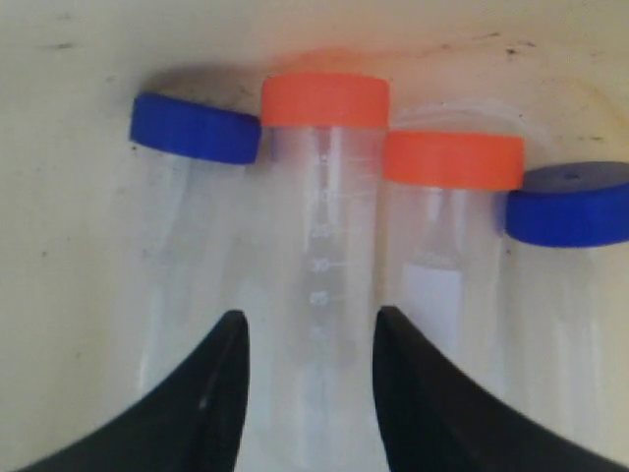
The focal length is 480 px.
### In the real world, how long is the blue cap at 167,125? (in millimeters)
I'd put the blue cap at 167,125 at 32 millimeters.

